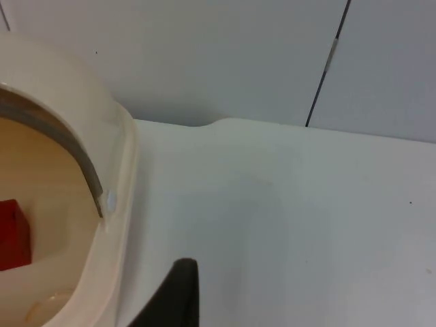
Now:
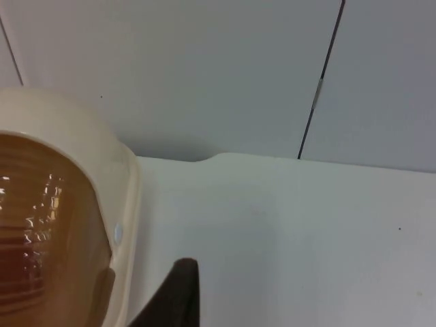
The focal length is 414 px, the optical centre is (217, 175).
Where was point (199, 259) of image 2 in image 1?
[199, 230]
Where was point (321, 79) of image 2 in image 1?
[336, 39]
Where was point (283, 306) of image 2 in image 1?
[285, 281]
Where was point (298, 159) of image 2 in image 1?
[306, 126]
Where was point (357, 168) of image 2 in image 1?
[368, 138]
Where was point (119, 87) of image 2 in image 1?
[115, 42]
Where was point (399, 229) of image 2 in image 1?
[409, 203]
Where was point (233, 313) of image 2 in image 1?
[232, 286]
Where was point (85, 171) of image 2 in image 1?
[73, 131]
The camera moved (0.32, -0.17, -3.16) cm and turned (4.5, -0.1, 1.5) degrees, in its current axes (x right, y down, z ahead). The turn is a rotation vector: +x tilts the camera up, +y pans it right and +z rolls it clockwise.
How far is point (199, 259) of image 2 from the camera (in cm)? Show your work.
Match in image 1: (199, 230)
Lens distortion: small
Without the rotation = (199, 230) rotated by (-4.5, 0.1, -1.5) degrees = (201, 264)
Parallax in y = 264 - 259 = 5 px, too small to triangulate
Depth: about 50.3 cm
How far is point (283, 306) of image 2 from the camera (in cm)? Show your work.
Match in image 1: (285, 281)
Lens distortion: small
Without the rotation = (285, 281) rotated by (-4.5, 0.1, -1.5) degrees = (291, 315)
Parallax in y = 315 - 306 = 9 px, too small to triangulate
Depth: about 46.7 cm
